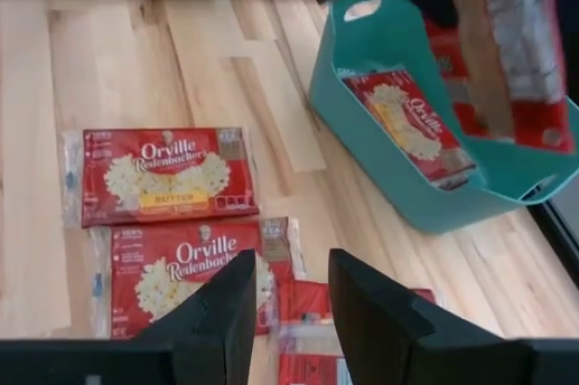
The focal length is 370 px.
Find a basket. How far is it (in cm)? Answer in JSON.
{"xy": [380, 40], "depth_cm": 46.2}
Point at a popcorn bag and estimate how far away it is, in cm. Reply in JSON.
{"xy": [388, 91], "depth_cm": 43.4}
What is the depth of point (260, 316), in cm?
31.5
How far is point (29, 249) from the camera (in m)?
0.30
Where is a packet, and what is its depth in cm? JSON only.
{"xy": [153, 175], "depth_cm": 34.8}
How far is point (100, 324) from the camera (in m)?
0.29
